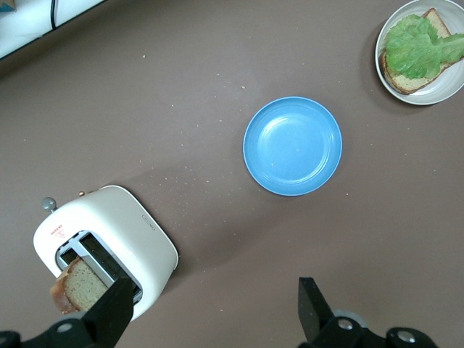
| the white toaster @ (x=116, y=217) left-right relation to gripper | left |
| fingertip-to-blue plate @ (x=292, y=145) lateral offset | 12.8 cm right |
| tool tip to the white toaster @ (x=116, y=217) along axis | 31.3 cm |
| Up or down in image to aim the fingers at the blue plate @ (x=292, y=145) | up |
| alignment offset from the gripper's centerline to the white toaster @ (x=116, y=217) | 19.2 cm left; 3.5 cm down |
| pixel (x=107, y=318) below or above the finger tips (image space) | below |
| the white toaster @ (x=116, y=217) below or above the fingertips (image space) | above |
